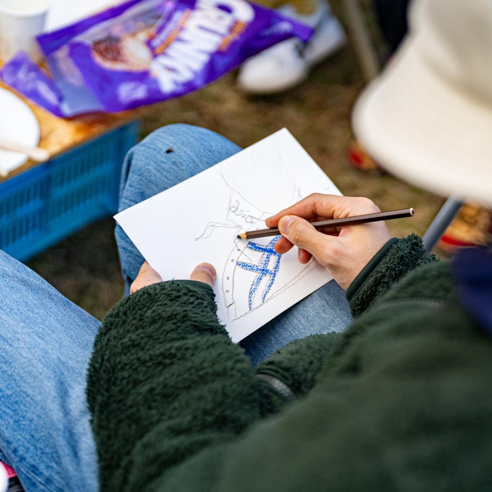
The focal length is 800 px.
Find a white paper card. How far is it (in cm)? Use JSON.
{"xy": [229, 214], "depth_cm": 77.8}
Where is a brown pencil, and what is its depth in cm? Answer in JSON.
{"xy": [335, 222], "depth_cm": 72.2}
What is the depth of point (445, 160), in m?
0.45
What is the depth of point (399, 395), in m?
0.47
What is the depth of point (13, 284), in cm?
70.2
